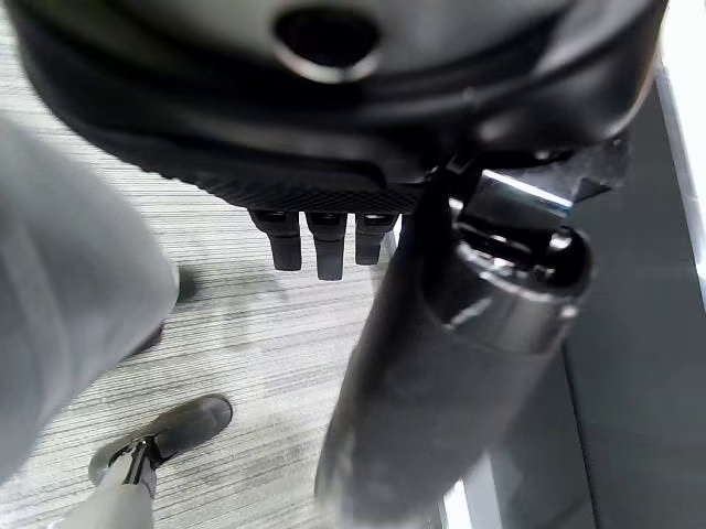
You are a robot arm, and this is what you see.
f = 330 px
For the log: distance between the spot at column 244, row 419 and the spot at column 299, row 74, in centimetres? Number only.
64.4
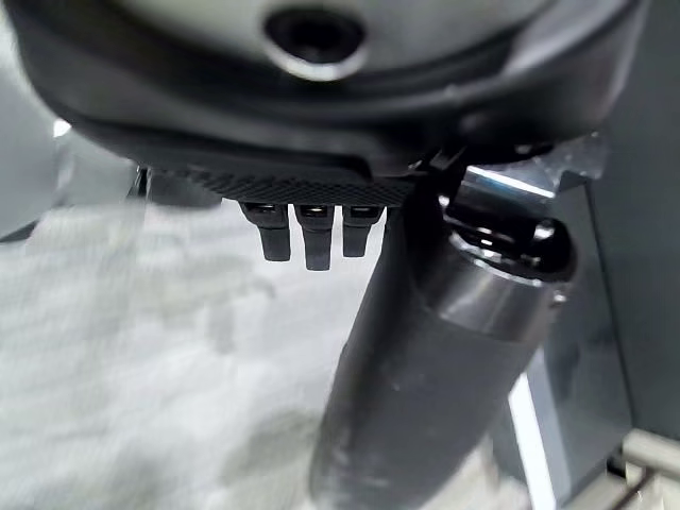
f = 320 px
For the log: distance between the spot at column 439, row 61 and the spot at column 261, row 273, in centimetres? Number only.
50.1
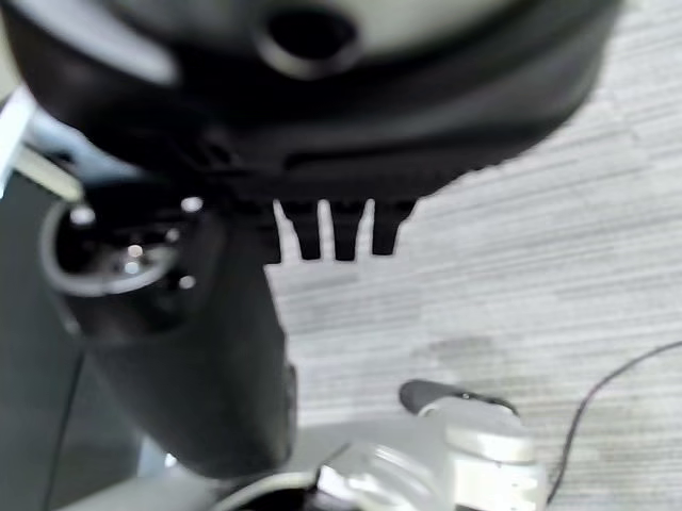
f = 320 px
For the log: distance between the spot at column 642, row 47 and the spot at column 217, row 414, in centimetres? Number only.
96.0
